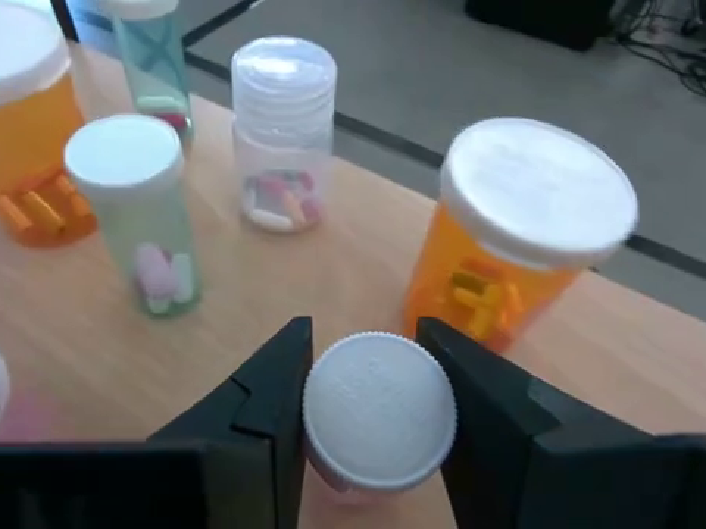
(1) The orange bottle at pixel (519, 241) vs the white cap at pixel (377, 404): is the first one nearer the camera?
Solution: no
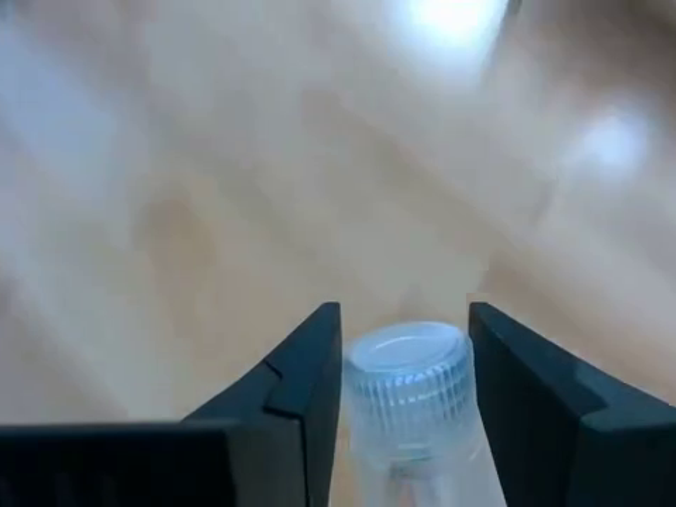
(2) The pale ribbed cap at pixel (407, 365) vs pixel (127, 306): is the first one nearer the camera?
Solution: yes
